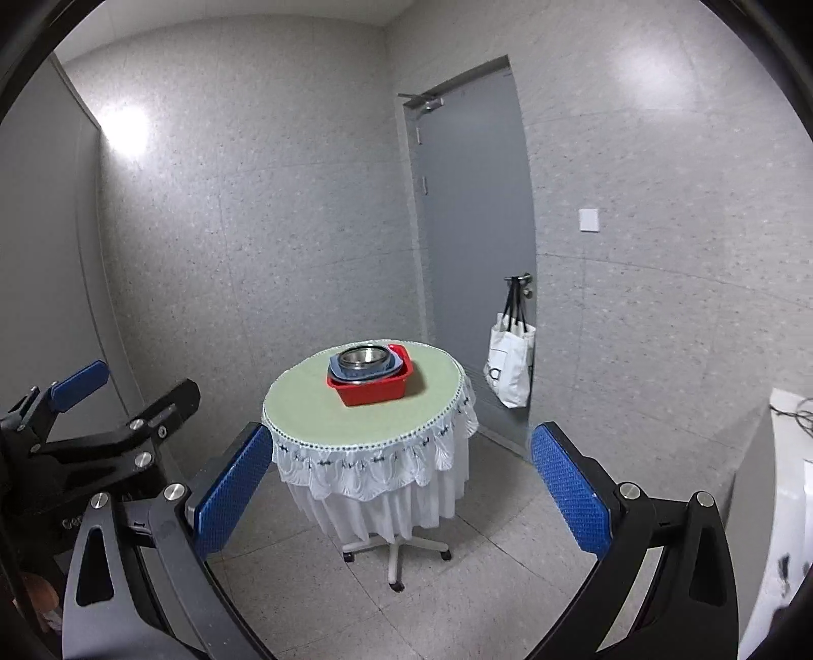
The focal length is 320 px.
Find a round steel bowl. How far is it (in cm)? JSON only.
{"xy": [368, 356], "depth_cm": 85.7}
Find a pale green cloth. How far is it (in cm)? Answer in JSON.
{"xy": [309, 411], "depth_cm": 80.0}
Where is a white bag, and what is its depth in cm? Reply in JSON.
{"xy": [509, 365], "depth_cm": 138.3}
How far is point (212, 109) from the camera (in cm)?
105.4
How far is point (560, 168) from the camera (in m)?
0.994
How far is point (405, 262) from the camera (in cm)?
193.6
